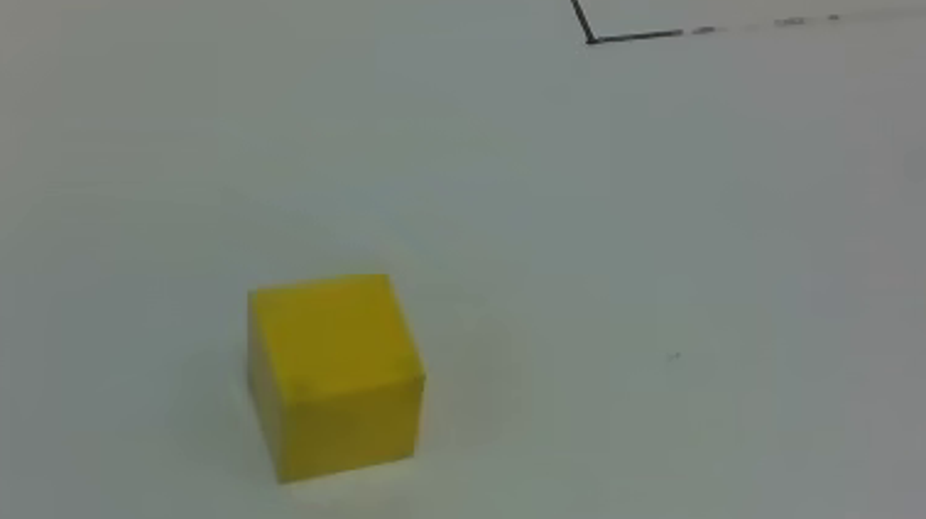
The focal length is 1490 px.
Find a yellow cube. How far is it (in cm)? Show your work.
Pixel: (334, 356)
Edges: (318, 283), (354, 465)
Size in the image = √((354 − 318)² + (465 − 283)²) = 186 px
Physical size ≈ 5.2 cm
Depth = focal length × physical size ÷ size in the image = 1490 × 5.2 ÷ 186 = 41.7 cm
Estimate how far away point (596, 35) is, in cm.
54.7
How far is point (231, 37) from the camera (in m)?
0.534
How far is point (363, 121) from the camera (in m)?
0.511
